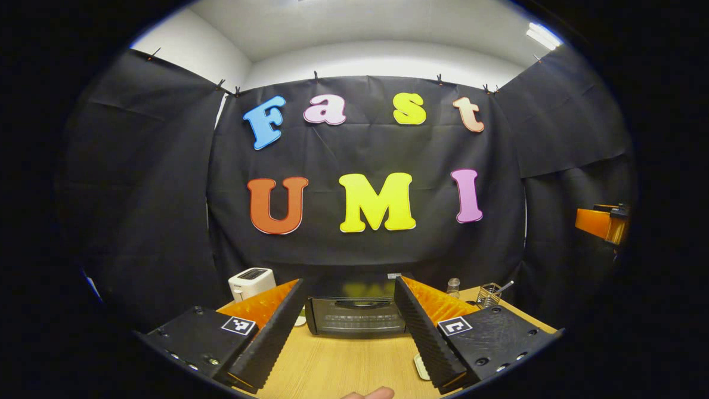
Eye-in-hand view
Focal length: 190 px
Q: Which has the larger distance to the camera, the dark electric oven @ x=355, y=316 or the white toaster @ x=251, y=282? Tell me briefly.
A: The white toaster is more distant.
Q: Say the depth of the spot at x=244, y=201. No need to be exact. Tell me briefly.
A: Depth: 83 cm.
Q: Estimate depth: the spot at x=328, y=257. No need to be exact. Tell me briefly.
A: 80 cm.
